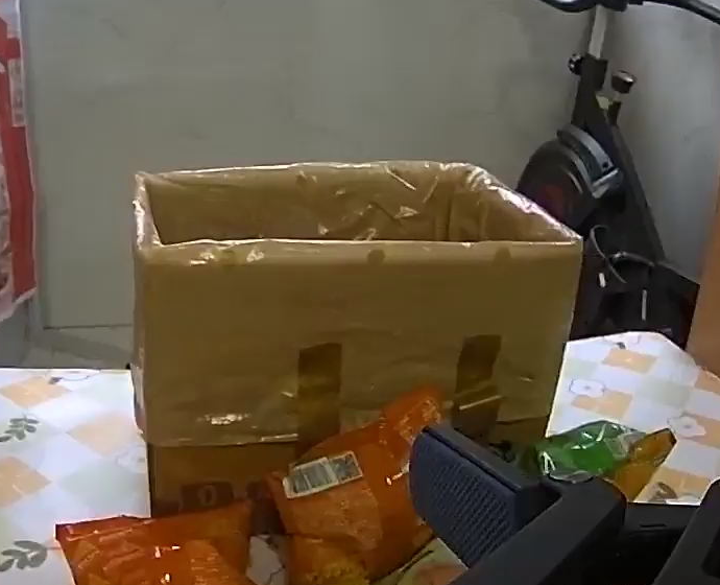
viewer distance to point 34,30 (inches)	65.1
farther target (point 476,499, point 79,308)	point 79,308
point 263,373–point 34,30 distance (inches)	59.8
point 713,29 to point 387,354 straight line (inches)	56.8
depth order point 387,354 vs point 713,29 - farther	point 713,29
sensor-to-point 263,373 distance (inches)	19.0
